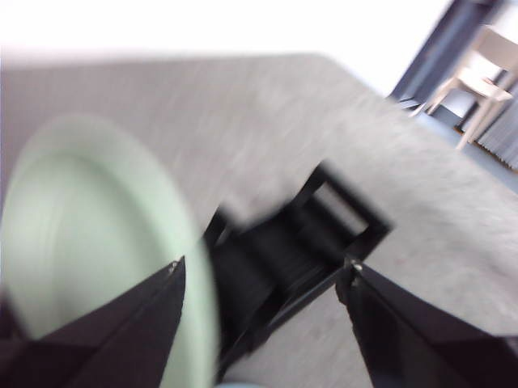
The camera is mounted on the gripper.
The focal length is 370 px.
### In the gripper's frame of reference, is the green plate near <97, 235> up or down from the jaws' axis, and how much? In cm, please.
down 3.8 cm

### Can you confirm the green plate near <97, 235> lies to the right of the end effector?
nope

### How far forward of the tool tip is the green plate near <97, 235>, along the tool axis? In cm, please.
~10.2 cm

